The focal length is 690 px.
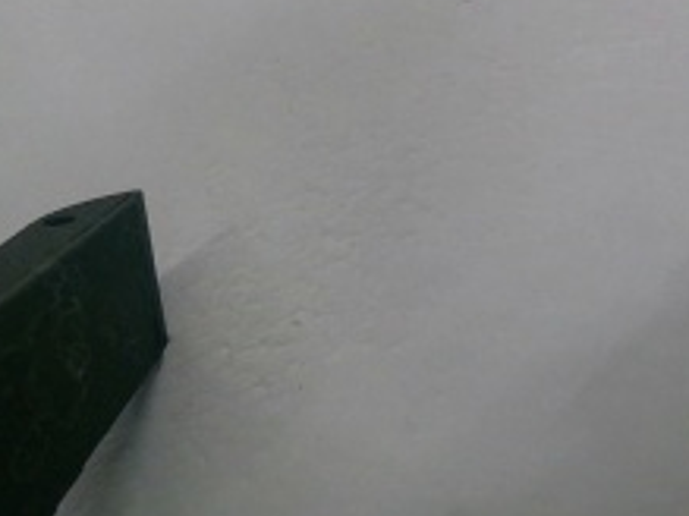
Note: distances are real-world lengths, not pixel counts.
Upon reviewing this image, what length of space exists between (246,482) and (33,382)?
0.109ft

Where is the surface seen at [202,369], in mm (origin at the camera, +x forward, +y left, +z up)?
(99, 19, -15)

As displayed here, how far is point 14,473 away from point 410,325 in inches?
2.00

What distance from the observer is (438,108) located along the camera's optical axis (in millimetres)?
111

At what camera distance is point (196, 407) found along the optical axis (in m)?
0.10

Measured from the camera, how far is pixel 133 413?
97 mm

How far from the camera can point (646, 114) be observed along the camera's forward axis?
0.352 feet

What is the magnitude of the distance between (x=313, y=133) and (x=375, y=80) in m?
0.01

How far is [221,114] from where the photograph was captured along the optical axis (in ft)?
0.38

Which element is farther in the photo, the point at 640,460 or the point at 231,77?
the point at 231,77

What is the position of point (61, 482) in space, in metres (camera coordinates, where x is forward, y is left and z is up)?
(0.073, 0.028, -0.022)

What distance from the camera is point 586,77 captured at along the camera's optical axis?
111mm

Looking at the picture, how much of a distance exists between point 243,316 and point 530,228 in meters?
0.04

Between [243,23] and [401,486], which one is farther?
[243,23]

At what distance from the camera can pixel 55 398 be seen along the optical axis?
7.2cm

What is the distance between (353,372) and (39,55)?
0.08 m

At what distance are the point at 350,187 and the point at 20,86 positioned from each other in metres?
0.06

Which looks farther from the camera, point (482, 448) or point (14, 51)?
point (14, 51)

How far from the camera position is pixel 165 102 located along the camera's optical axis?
0.12 meters

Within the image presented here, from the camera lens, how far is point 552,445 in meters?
0.09

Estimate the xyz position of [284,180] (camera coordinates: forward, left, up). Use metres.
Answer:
(0.109, 0.009, 0.012)
